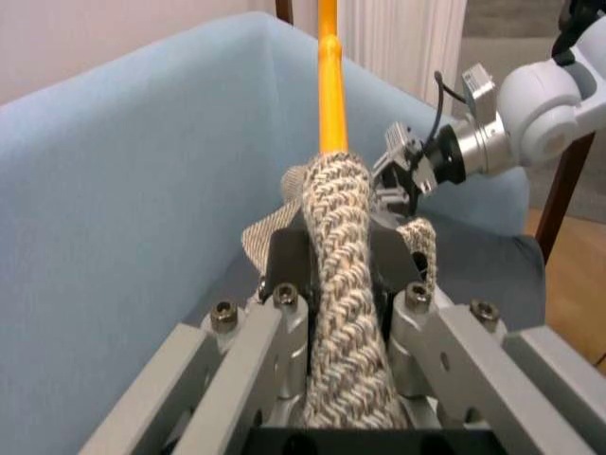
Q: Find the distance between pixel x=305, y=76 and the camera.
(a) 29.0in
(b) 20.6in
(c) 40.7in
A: (a)
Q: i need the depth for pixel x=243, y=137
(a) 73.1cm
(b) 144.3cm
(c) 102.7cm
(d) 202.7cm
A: (a)
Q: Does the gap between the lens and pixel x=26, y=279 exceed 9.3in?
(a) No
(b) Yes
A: (b)
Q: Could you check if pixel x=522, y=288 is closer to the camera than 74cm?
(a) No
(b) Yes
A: (b)
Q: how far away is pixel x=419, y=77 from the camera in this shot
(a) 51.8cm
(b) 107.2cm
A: (b)
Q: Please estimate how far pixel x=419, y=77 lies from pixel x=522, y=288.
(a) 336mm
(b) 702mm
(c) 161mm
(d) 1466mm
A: (b)
